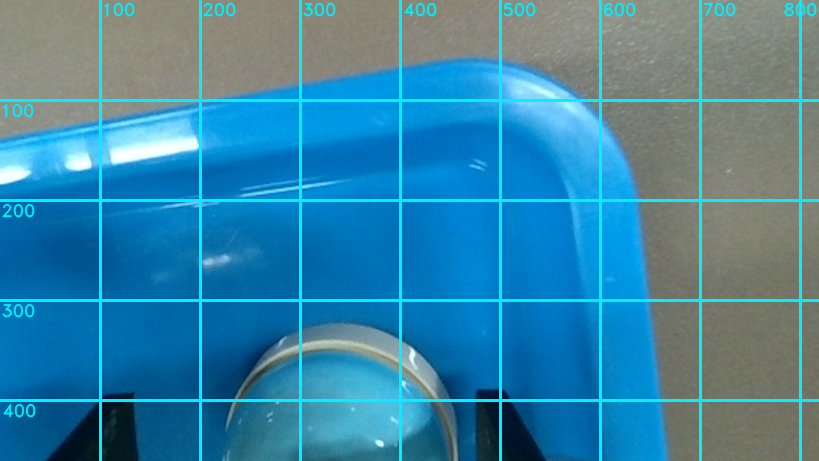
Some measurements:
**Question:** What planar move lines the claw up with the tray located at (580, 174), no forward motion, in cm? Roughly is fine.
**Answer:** right by 6 / up by 7

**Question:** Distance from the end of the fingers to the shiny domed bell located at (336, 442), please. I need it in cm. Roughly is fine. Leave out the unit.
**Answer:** 3

